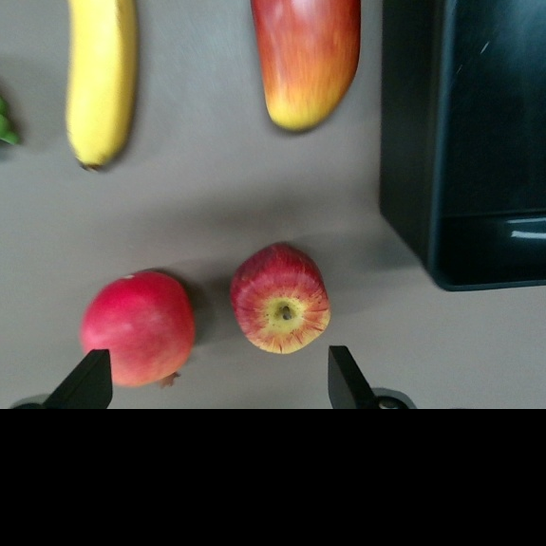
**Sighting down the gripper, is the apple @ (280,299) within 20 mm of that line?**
no

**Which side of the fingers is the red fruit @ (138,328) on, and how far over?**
I'd say 58 mm to the left.

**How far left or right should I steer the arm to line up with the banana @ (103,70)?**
For the banana @ (103,70): 75 mm to the left.

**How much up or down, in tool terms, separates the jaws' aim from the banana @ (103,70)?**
Estimate: 145 mm up.

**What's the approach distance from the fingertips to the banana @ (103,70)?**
About 69 mm.

